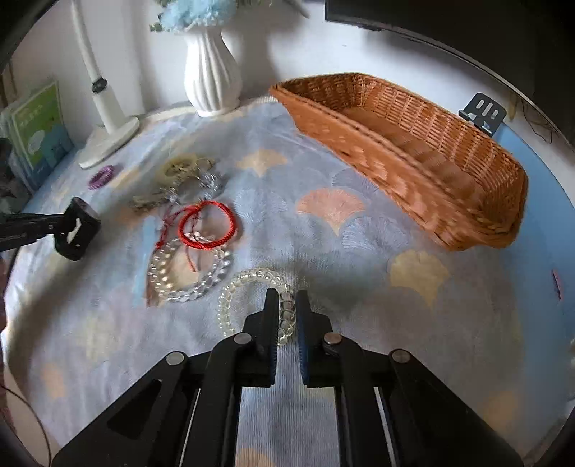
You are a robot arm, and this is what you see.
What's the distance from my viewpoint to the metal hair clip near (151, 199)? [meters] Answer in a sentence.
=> The depth of the metal hair clip near (151, 199) is 0.200 m.
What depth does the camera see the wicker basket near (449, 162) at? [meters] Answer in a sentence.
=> The wicker basket near (449, 162) has a depth from the camera of 0.214 m.
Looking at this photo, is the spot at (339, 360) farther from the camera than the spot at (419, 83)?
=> No
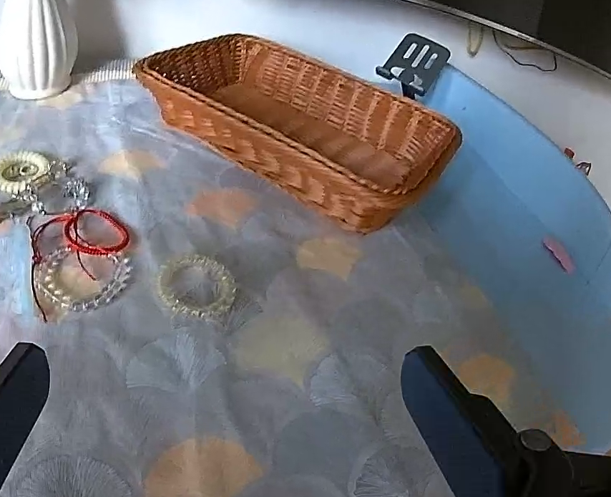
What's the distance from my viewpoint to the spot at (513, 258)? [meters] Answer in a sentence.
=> The depth of the spot at (513, 258) is 0.401 m.
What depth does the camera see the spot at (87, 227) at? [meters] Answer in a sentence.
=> The spot at (87, 227) has a depth from the camera of 0.292 m.
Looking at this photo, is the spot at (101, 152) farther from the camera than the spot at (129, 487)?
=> Yes
